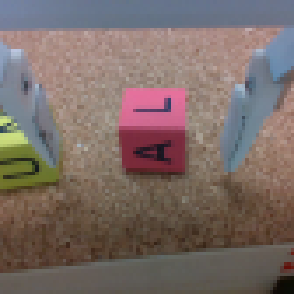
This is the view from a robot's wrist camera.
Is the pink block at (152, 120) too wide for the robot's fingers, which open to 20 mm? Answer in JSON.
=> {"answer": true}
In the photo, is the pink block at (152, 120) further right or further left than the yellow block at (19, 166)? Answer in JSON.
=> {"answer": "right"}
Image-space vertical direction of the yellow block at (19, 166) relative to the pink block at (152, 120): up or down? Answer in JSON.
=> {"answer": "down"}
